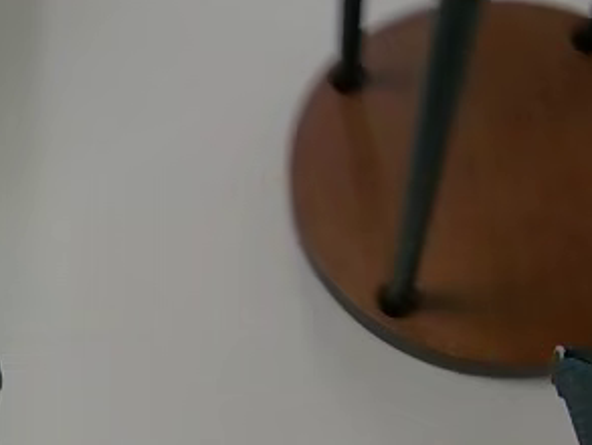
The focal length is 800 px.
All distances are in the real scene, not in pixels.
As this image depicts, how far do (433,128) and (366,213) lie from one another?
77 mm

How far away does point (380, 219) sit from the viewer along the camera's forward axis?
0.693ft

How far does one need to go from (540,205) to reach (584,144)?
2.2 centimetres

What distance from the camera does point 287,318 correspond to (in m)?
0.204

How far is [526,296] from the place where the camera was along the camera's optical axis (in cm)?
20.0

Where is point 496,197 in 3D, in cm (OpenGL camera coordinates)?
(5.1, 0.6, -21.4)

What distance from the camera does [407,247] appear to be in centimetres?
17.1

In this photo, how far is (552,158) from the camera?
21.9 cm

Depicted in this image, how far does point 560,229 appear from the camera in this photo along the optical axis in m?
0.209

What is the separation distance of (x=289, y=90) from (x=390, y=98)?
2.9 cm

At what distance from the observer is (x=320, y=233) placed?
0.687ft

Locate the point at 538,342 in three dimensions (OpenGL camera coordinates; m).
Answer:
(0.056, -0.029, -0.194)

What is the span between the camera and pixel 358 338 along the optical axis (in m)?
0.202

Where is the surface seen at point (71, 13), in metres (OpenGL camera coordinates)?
(-0.071, 0.066, -0.250)

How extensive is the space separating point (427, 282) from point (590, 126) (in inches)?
2.50

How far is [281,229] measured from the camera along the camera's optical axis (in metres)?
0.216
